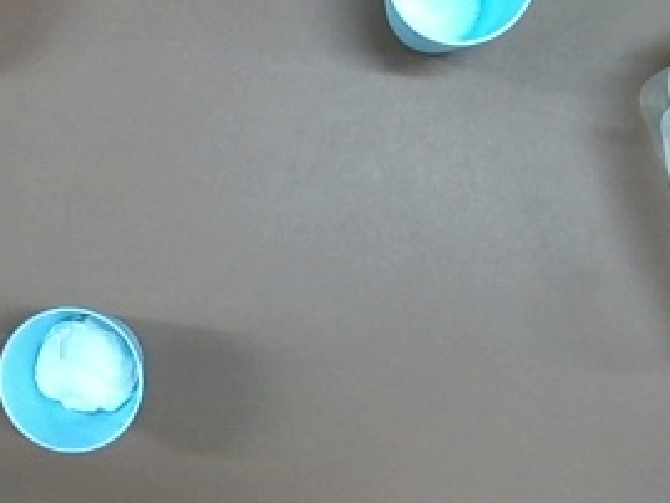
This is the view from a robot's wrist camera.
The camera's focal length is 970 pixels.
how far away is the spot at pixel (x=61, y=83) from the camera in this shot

0.567 m.

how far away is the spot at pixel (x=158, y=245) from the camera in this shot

0.573 m.

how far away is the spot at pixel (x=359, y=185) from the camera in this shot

0.580 m.

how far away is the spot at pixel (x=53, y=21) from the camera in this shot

0.566 m.

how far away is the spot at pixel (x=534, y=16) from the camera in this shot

0.584 m.

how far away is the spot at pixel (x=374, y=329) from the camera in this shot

0.583 m.

